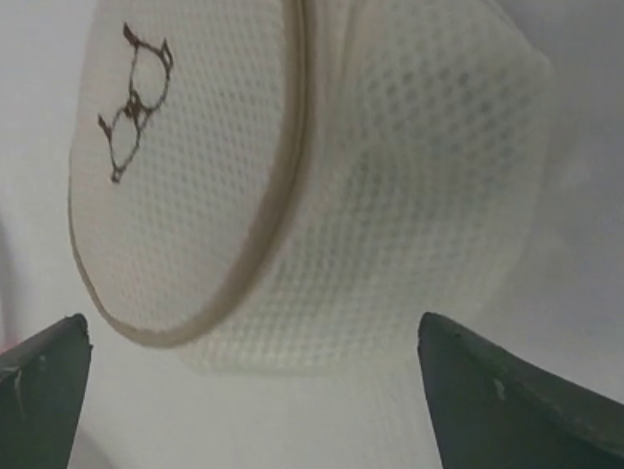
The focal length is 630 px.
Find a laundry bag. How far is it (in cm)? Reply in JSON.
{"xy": [316, 117], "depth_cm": 17.1}
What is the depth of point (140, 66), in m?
0.215
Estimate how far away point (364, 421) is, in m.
0.261
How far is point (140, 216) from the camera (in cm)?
21.9
